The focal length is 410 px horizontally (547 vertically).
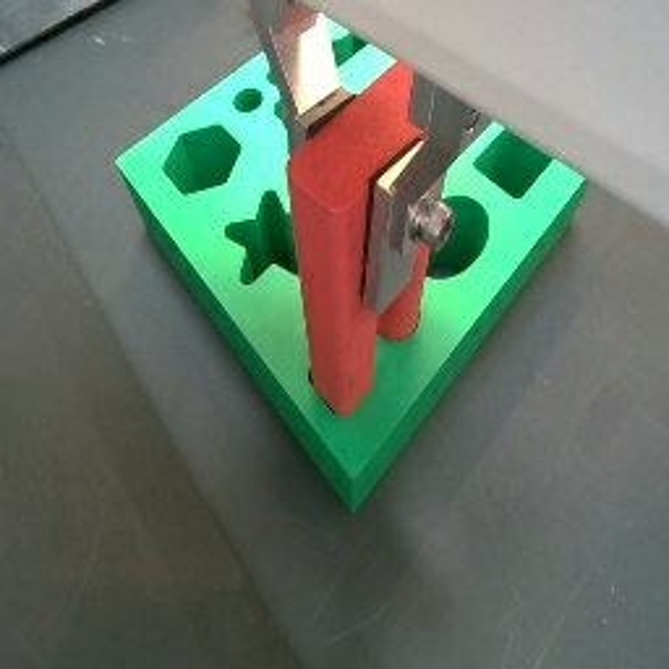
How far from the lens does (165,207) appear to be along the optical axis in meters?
0.255

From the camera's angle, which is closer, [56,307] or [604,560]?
[604,560]

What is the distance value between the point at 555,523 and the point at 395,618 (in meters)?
0.094

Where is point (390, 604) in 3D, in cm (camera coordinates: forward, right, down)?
(20.6, 3.2, 10.2)

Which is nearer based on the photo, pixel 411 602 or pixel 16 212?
pixel 411 602

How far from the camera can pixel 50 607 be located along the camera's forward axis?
0.148m

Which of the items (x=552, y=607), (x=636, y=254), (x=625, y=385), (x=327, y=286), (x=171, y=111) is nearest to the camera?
(x=327, y=286)

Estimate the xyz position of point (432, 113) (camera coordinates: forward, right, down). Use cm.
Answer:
(10.1, 2.6, -4.2)

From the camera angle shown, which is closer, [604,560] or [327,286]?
[327,286]

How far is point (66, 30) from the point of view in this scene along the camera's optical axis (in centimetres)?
44.2

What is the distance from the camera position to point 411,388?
19.9 cm

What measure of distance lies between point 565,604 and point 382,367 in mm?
128

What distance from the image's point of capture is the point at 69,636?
0.145 meters

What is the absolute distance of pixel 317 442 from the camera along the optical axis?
202 millimetres

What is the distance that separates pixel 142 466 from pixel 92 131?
0.273m

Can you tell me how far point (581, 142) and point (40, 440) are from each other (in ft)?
0.726

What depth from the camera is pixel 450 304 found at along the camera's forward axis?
0.711 ft

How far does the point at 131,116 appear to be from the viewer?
37.6 centimetres

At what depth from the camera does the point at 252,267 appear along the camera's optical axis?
0.901 feet

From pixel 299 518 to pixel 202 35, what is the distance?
1.267ft

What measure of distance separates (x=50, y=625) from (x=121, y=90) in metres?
0.371

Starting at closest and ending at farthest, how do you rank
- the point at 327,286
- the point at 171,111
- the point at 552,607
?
1. the point at 327,286
2. the point at 552,607
3. the point at 171,111

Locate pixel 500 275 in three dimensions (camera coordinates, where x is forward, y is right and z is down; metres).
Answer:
(0.222, 0.095, -0.025)
